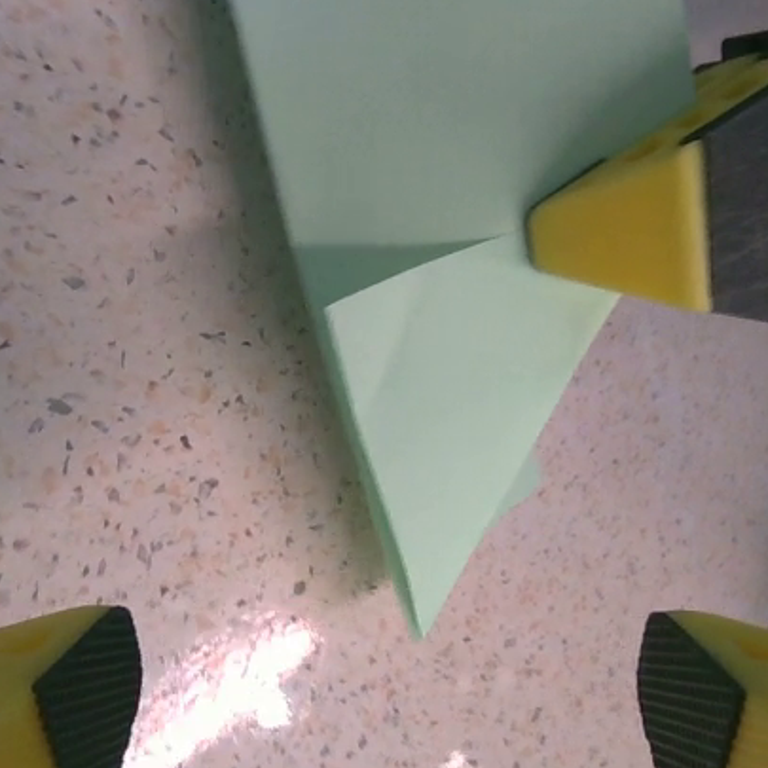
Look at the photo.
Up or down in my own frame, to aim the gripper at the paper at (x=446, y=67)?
Up
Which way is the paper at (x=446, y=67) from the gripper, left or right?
Right
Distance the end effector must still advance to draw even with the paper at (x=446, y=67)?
Approx. 10.2 cm
